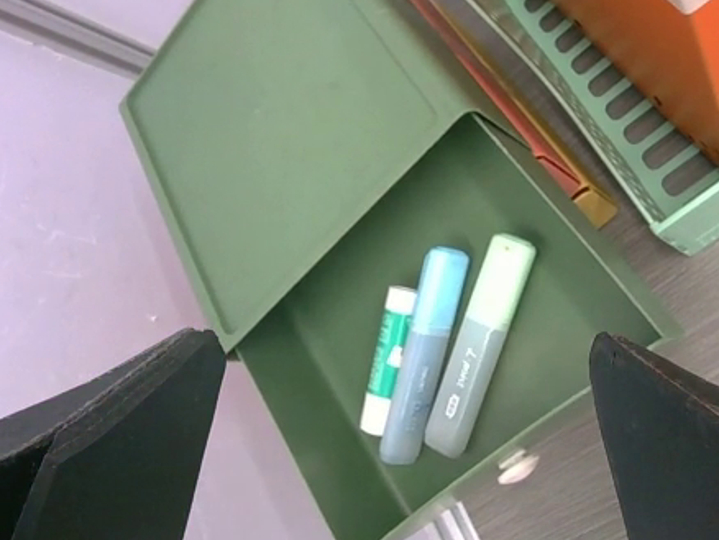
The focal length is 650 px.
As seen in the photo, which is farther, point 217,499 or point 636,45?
point 217,499

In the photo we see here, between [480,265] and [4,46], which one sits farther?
[4,46]

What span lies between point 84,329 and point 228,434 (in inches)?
4.82

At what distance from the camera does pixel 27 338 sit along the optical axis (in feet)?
1.362

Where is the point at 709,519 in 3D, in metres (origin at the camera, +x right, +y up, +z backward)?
(0.050, -0.036, -0.087)

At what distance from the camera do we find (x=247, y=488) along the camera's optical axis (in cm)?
45.3

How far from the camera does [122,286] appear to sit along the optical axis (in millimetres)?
494

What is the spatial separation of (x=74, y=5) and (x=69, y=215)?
0.229 metres

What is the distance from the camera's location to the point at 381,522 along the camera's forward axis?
330 millimetres

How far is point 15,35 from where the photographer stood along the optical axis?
1.885ft

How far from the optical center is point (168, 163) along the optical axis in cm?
39.9

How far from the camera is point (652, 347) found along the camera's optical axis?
0.261 m

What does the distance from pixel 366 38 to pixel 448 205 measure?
0.311 feet

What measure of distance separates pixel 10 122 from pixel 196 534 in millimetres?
339

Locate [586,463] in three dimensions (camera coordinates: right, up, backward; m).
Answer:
(0.157, -0.134, -0.433)

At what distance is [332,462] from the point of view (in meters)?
0.343

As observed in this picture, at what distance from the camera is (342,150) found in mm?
315

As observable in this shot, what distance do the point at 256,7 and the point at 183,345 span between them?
280mm

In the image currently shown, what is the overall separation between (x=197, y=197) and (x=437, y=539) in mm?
324

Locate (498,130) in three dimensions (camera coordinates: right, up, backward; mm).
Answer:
(62, 62, -284)

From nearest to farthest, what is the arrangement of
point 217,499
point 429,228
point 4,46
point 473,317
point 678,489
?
point 678,489 → point 473,317 → point 429,228 → point 217,499 → point 4,46

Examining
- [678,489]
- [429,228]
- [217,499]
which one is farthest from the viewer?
[217,499]

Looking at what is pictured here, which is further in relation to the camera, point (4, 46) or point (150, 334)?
point (4, 46)
